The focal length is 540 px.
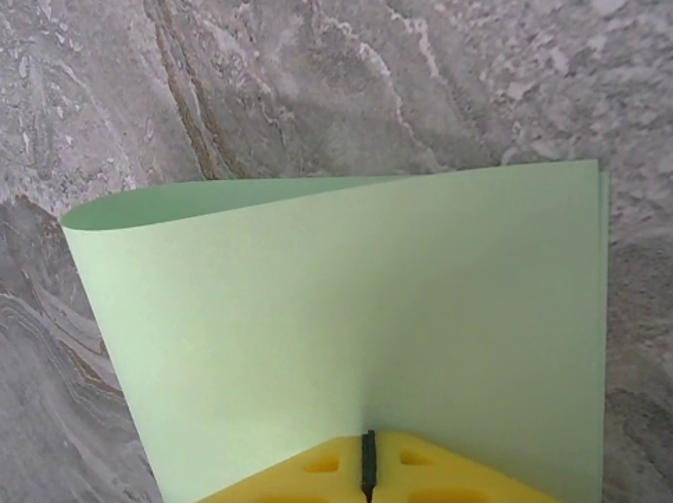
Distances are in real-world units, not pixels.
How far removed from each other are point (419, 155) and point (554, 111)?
0.020m

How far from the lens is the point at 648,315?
63 millimetres

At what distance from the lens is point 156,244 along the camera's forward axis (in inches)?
3.94

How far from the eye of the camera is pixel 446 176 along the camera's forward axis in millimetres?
74

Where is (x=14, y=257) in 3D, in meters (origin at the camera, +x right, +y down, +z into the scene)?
(-0.098, 0.002, 0.169)

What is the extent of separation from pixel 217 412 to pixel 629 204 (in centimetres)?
8.0

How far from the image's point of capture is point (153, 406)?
0.367ft

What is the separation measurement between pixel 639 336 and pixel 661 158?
0.071ft

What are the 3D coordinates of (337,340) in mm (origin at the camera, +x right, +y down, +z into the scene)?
(0, 14, 88)

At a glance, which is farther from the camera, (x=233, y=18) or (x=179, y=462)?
(x=179, y=462)

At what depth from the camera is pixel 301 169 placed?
91mm

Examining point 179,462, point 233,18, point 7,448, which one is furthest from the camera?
point 7,448

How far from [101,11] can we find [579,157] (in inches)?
3.98

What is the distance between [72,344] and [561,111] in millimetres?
146

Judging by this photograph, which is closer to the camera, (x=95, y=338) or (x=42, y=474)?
(x=95, y=338)

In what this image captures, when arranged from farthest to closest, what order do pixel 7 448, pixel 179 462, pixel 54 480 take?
pixel 7 448 → pixel 54 480 → pixel 179 462

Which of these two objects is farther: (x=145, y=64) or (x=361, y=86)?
(x=145, y=64)

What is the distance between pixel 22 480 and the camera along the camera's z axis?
0.212 meters

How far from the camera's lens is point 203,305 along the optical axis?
0.320 feet

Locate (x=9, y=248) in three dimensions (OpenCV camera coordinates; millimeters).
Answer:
(-100, -1, 170)

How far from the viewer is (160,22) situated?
4.13 inches

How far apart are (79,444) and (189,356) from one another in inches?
3.79

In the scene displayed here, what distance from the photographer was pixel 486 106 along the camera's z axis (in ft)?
0.228
